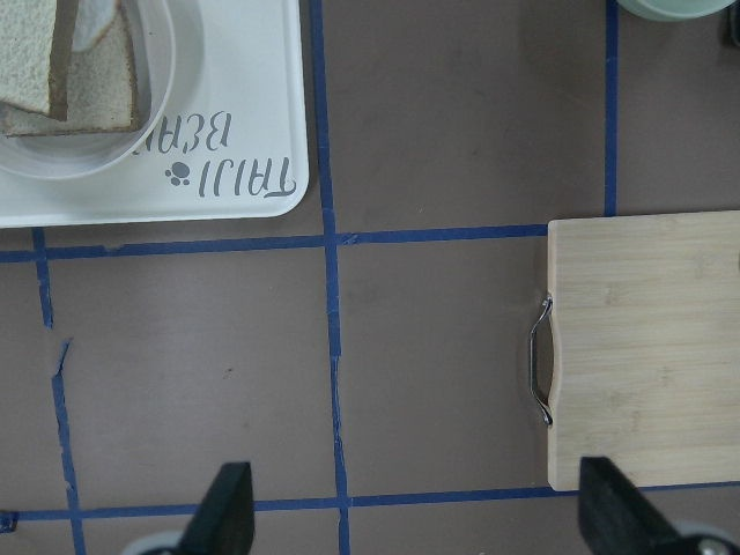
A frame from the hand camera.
(1) Given the gripper's current pointing direction, how far ahead of the fingertips is the plate seen at <73, 156>? Answer in mm. Answer in JSON.
Solution: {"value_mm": 295}
(2) Is the gap between the fingertips and the bread seen at <37, 29> smaller than 1000 millimeters? Answer in JSON.
Solution: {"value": true}
(3) The plate seen at <73, 156> is to the right of the end effector, true? Answer in JSON.
Solution: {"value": false}
